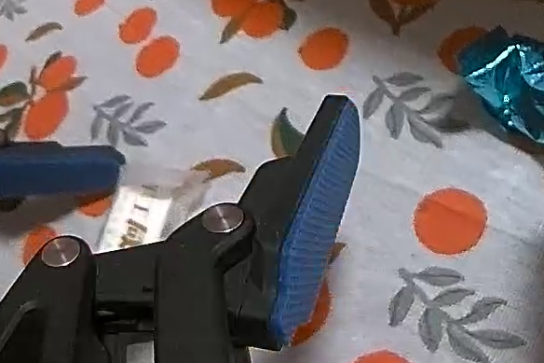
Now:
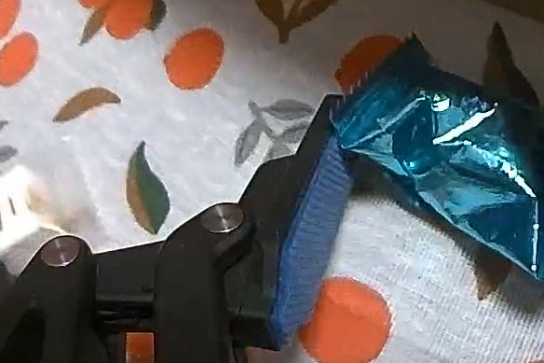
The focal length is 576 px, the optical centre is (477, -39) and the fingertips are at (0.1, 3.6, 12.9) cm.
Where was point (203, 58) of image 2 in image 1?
[331, 48]
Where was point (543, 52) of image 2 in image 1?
out of view
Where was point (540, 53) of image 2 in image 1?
out of view
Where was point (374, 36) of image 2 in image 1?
[466, 28]
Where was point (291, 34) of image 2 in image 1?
[401, 29]
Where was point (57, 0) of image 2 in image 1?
[193, 12]
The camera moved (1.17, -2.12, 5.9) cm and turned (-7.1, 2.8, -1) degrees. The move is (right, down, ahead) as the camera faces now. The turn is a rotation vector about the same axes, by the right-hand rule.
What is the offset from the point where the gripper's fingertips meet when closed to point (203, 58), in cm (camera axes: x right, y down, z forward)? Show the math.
Match in image 1: (331, 48)
Lens distortion: too large to triangulate
Depth ≈ 14.2 cm
Right of the camera ≈ -7.4 cm
Down from the camera ≈ 2.6 cm
Offset = (right, down, depth) - fingertips = (-7.4, 2.6, 14.2) - (0.1, 3.6, 12.9) = (-7.5, -1.0, 1.3) cm
Is that point where the fingertips would close? no
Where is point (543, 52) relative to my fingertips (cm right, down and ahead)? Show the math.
Match in image 1: out of view, so can't triangulate
Depth ≈ 14.0 cm
Right of the camera = (x - centre x) * depth / focal length = (543 - 477) * 14.0 / 576 = 1.6 cm
Down from the camera = (y - centre y) * depth / focal length = (52 - (-39)) * 14.0 / 576 = 2.2 cm
Offset = (right, down, depth) - fingertips = (1.6, 2.2, 14.0) - (0.1, 3.6, 12.9) = (1.5, -1.4, 1.1) cm
Is that point where the fingertips would close? maybe
